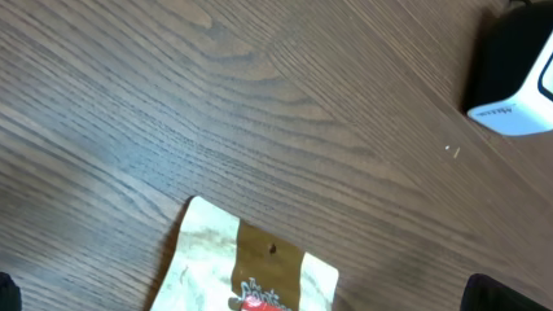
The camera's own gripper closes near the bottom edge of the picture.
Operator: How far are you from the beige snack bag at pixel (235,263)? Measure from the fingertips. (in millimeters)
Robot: 195 mm.
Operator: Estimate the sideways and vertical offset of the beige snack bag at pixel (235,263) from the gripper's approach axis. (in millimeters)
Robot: Right: 1 mm, then down: 123 mm.
